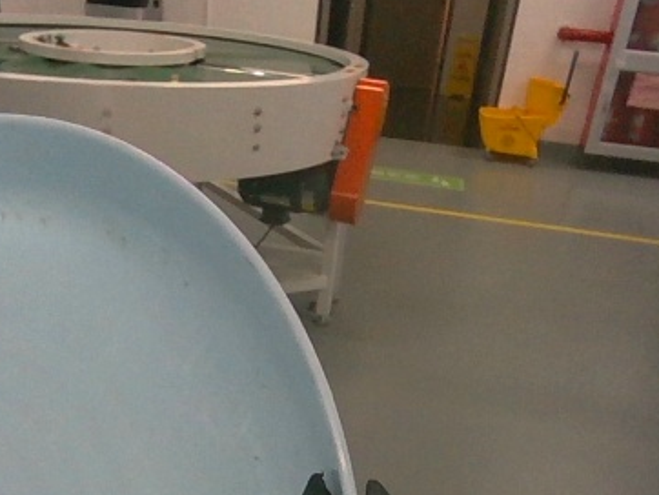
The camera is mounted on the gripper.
depth of point 113,228 ... 13.1cm
depth of point 210,315 ... 11.6cm
depth of point 350,117 ... 205.9cm
depth of point 95,110 ... 155.3cm
depth of point 157,184 ... 12.4cm
